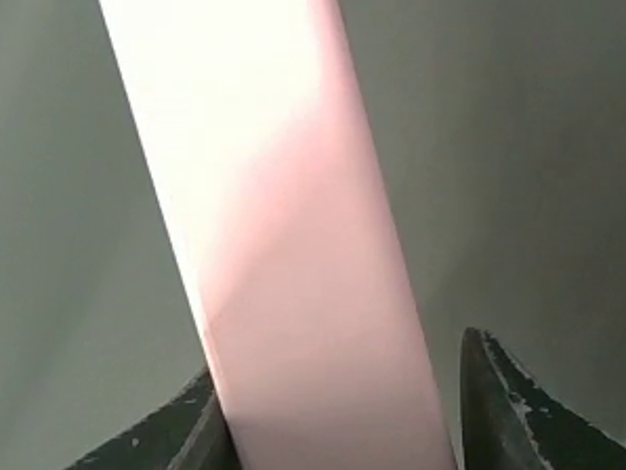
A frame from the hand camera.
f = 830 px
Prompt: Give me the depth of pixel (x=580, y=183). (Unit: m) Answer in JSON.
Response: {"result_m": 0.159}

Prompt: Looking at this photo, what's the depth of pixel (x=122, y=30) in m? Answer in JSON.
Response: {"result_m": 0.099}

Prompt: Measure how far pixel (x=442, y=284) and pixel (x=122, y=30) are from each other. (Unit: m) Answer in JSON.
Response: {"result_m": 0.100}

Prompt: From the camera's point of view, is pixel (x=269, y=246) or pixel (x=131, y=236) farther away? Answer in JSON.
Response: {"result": "pixel (x=131, y=236)"}

